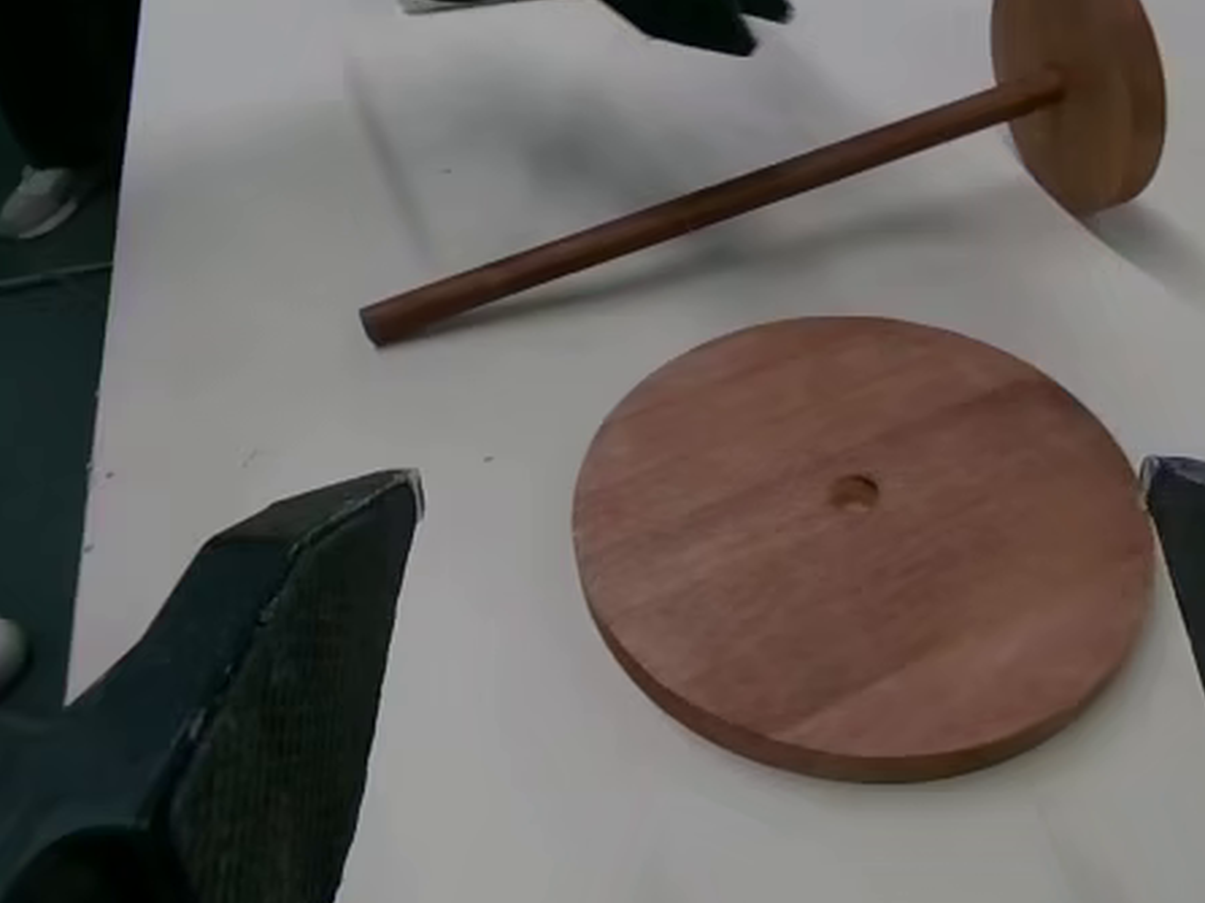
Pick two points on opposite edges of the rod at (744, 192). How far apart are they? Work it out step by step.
True size ≈ 23.4 cm
Edges: (364, 329), (1061, 79)
Apparent size = √((1061 - 364)² + (329 - 79)²) = 740 px
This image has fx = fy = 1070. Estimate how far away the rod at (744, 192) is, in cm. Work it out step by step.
Distance from the camera = focal length × true size / apparent size = 1070 × 23.4 / 740 = 33.8 cm
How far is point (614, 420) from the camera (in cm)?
28.6
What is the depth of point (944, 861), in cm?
21.0
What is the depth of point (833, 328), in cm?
30.7
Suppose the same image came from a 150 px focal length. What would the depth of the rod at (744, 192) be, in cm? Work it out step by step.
Distance from the camera = focal length × true size / apparent size = 150 × 23.4 / 740 = 4.7 cm
